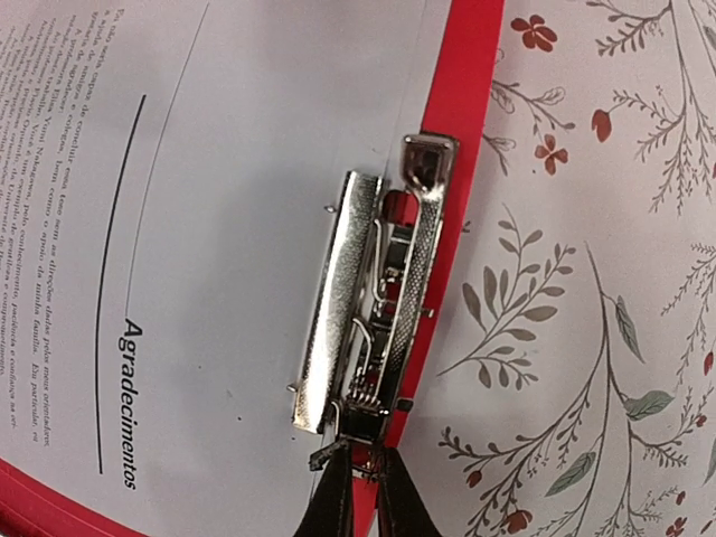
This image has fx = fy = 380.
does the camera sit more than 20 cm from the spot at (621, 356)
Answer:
nope
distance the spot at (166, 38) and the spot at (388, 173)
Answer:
8.5 cm
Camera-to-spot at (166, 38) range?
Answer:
9.7 cm
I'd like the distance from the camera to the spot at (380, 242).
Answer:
9.4 cm
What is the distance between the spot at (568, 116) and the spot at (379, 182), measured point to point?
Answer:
7.1 cm
